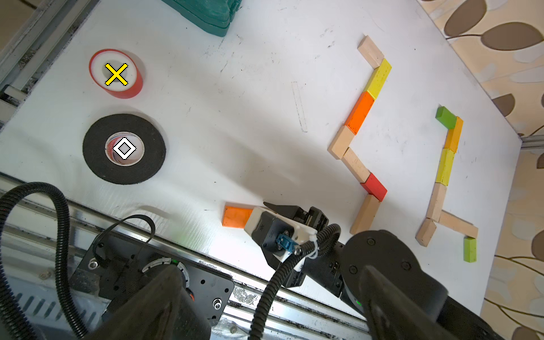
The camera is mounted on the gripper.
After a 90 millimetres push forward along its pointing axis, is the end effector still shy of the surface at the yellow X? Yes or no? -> yes
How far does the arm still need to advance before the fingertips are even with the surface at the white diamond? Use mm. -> 181 millimetres
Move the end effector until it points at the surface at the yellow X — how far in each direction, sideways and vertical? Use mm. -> 200 millimetres left, then 80 millimetres up
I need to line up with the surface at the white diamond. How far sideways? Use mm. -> 200 millimetres left
